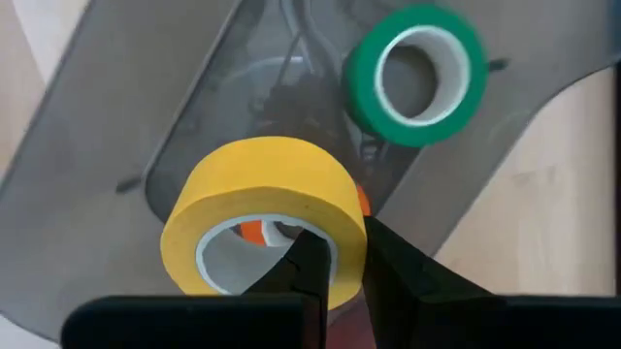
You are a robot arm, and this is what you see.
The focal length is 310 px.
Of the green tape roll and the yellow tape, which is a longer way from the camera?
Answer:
The green tape roll
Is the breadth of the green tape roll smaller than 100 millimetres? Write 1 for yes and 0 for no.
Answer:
1
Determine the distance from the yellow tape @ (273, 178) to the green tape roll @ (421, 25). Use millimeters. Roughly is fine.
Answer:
104 millimetres
